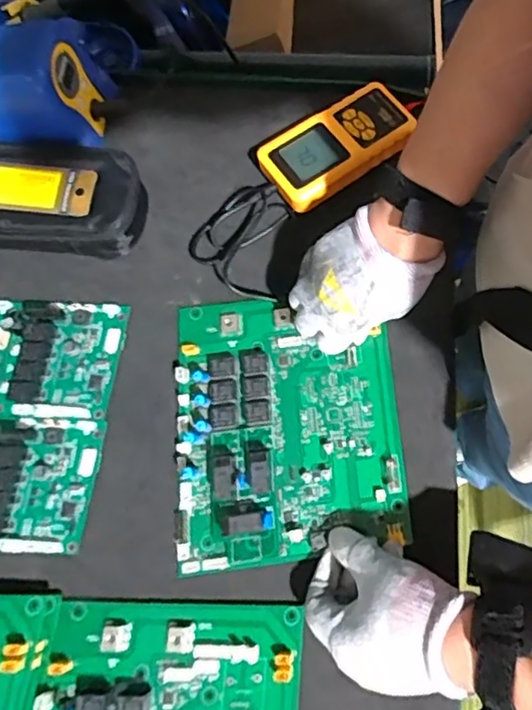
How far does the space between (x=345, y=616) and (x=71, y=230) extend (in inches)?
14.25

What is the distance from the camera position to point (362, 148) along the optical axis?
50.0cm

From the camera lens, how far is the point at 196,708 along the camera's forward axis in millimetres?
469

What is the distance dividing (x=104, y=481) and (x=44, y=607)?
0.085 meters

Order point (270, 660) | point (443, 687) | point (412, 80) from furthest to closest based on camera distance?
point (412, 80)
point (270, 660)
point (443, 687)

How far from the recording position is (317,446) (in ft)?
1.597

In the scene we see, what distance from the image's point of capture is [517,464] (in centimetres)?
38.2

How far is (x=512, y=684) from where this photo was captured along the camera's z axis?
0.333 m

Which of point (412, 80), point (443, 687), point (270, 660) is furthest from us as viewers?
point (412, 80)

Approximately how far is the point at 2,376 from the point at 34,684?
219mm

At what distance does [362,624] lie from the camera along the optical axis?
39.9 centimetres

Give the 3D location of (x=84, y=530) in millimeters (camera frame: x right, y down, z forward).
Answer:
(-123, 119, 509)

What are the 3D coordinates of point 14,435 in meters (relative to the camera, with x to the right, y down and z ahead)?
(-0.181, 0.050, 0.522)

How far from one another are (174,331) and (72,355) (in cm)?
8.2

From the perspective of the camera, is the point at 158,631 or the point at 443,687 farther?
the point at 158,631

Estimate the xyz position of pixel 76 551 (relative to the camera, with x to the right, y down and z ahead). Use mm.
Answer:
(-127, 132, 507)

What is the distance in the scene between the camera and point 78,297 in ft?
1.800

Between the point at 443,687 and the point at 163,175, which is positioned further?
the point at 163,175

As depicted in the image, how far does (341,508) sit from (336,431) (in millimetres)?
56

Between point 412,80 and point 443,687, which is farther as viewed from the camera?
point 412,80

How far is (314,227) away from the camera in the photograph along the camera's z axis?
0.528m

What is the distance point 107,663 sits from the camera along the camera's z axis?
1.591 feet

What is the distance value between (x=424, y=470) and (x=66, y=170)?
1.276ft
